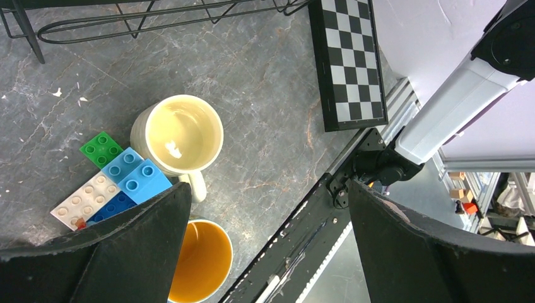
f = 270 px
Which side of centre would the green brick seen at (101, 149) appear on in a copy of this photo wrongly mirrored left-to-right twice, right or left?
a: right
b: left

b: left

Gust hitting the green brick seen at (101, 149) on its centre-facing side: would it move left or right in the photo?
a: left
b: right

a: left

